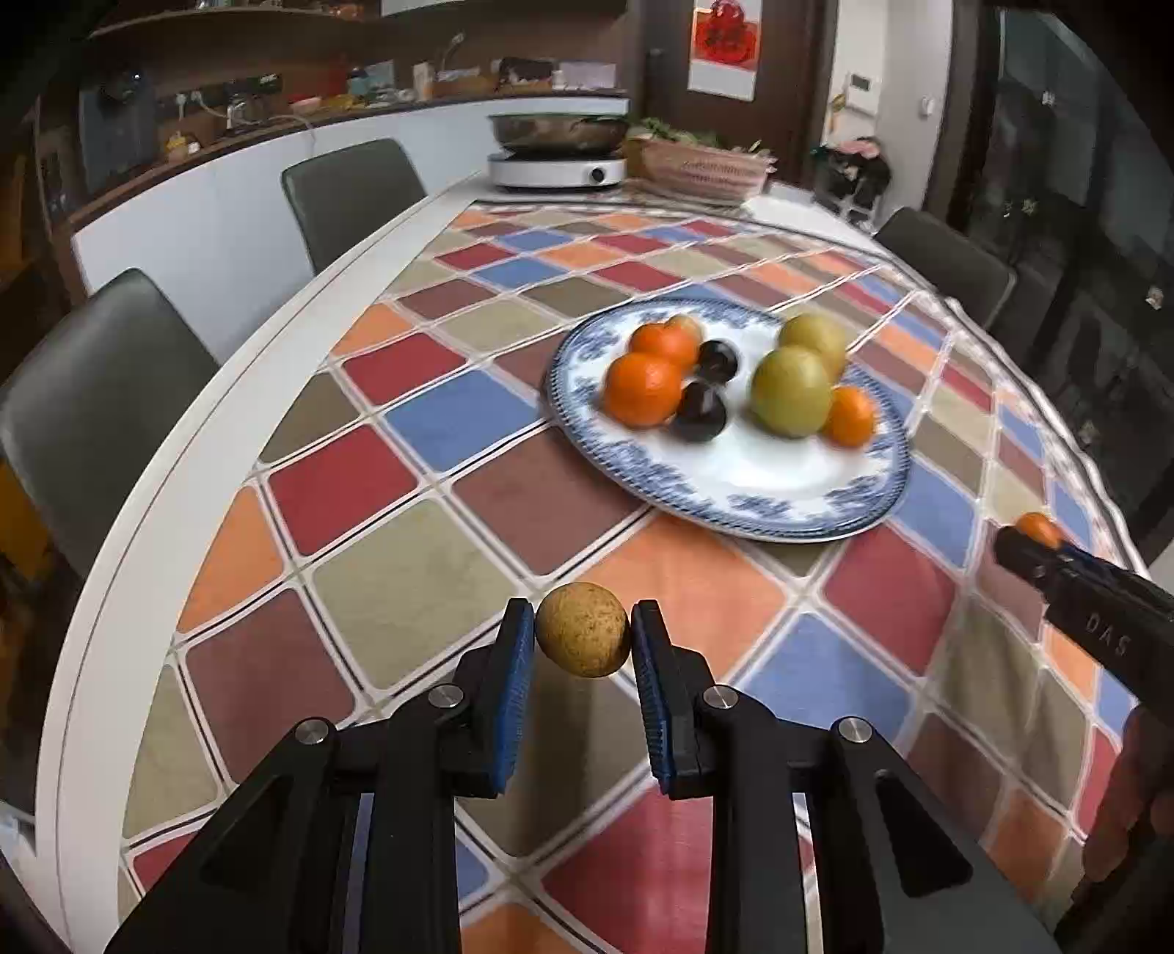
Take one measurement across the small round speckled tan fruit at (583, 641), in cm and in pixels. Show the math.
Physical size ≈ 2.7 cm
Edge pixels: (583, 580), (583, 678)
Size in pixels = 678 - 580 = 98 px
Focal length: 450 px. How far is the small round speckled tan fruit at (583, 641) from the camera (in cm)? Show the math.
Distance = focal length · physical size / size in pixels = 450 · 2.7 / 98 = 12.4 cm
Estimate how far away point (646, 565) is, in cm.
17.8
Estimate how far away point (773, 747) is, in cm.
6.4
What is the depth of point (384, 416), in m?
0.234
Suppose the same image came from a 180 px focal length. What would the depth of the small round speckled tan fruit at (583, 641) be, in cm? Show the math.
Distance = focal length · physical size / size in pixels = 180 · 2.7 / 98 = 5.0 cm
